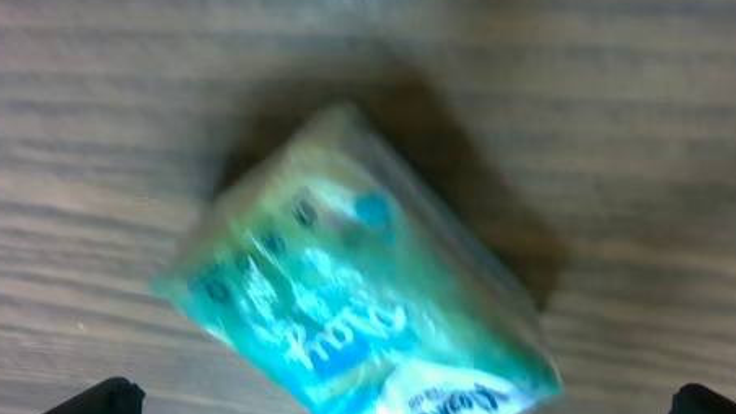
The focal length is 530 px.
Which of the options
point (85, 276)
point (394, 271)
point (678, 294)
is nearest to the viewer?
point (394, 271)

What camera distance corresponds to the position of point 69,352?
0.157 meters

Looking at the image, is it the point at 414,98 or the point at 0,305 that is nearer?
the point at 414,98

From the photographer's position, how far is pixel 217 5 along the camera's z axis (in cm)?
10.5

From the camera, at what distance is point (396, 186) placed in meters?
0.097

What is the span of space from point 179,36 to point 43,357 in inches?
4.27

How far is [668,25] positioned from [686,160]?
0.029 meters

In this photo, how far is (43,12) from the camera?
0.111 m

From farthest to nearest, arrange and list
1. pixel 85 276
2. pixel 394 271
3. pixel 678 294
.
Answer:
pixel 85 276
pixel 678 294
pixel 394 271

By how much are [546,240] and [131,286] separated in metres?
0.106

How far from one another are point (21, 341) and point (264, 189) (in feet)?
0.362

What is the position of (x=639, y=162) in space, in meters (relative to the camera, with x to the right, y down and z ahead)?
(0.057, -0.010, 0.107)

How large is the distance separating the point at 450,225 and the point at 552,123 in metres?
0.030

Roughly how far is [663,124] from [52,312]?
0.160 metres

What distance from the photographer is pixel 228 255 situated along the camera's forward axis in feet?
0.324

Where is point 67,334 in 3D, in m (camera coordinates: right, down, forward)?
(-0.083, 0.036, 0.154)

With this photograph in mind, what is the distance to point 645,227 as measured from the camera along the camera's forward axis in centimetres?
11.4

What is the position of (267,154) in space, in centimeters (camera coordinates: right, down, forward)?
(-2.2, -1.2, 11.9)

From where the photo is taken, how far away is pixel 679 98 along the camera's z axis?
0.100 metres

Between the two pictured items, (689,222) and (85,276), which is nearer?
(689,222)

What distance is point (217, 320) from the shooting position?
10.5cm

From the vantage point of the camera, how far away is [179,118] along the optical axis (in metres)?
0.117

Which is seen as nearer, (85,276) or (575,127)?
(575,127)
